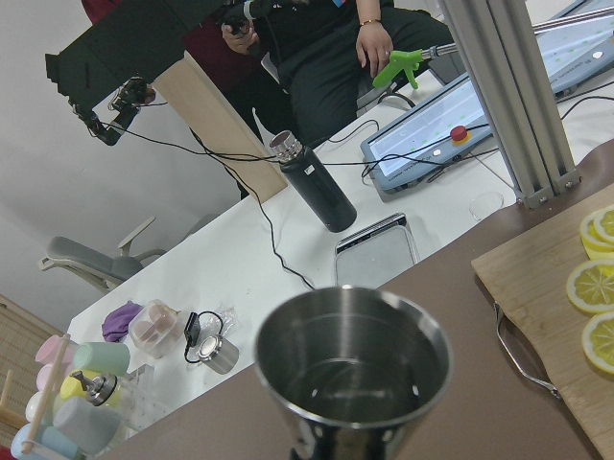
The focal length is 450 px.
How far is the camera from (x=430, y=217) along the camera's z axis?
2.588ft

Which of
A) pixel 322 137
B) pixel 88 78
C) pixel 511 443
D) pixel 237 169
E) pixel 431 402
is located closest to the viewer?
pixel 431 402

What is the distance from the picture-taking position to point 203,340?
3.007 feet

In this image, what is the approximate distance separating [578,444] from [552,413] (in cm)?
3.0

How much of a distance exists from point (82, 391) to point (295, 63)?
3.485 ft

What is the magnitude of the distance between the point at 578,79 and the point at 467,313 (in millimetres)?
533

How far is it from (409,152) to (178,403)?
0.660 m

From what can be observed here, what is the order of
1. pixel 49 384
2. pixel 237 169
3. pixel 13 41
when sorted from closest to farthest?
pixel 49 384
pixel 237 169
pixel 13 41

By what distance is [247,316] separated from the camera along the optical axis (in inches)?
35.28

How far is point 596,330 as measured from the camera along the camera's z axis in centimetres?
38.3

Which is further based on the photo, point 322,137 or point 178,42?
point 322,137

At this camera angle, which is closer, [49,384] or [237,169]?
[49,384]

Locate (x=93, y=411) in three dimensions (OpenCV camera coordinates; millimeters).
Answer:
(-354, 297, 737)

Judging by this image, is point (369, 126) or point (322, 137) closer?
point (369, 126)

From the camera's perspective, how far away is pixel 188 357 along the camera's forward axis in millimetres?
898

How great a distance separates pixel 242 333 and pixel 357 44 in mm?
904

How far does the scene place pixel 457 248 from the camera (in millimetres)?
561

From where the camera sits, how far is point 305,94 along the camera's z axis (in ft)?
4.301

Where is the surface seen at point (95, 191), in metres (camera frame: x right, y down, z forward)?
(-1.155, -0.227, 2.431)

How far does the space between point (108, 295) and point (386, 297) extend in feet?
4.285

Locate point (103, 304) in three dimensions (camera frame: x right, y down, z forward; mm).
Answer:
(-611, 214, 1334)

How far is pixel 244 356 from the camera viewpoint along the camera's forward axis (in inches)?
32.38

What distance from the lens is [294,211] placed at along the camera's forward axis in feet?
3.506
